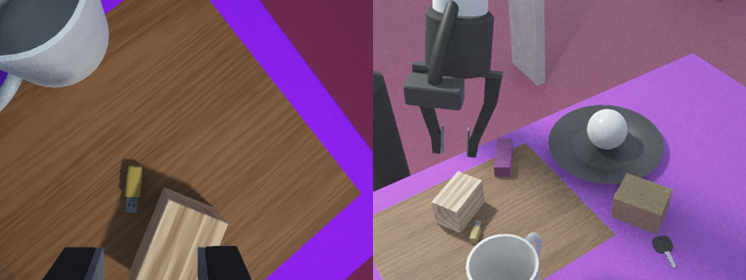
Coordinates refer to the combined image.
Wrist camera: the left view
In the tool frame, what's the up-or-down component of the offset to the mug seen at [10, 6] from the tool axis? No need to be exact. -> Go 85mm up.
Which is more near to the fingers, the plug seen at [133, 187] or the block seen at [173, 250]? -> The answer is the block.
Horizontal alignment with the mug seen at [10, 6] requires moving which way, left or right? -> From what I can see, left.
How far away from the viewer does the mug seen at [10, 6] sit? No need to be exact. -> About 269mm from the camera.
